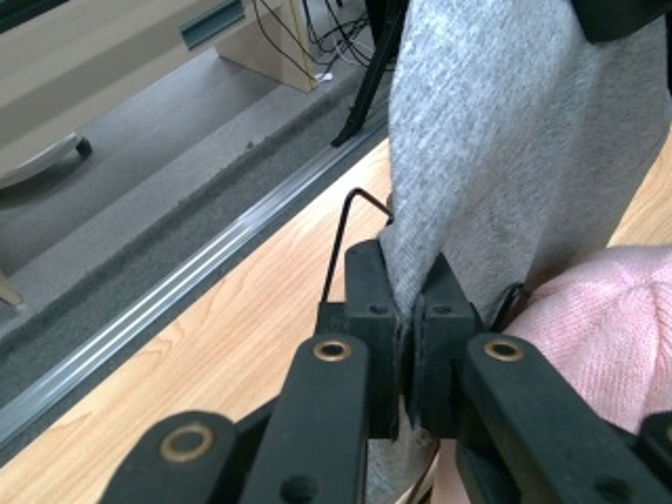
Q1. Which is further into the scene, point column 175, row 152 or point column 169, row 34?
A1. Point column 175, row 152

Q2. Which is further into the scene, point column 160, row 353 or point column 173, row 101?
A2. Point column 173, row 101

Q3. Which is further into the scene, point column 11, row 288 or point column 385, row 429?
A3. Point column 11, row 288

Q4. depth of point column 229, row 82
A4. 178 cm

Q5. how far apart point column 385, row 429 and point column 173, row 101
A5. 189 cm

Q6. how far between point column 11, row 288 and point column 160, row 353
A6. 113 cm

